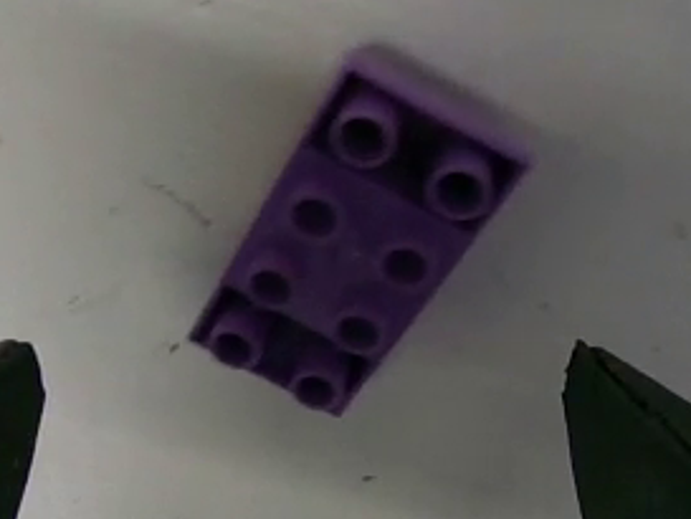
Please identify which of the purple brick at pixel (363, 234) and pixel (436, 307) is nearest the camera. -> the purple brick at pixel (363, 234)
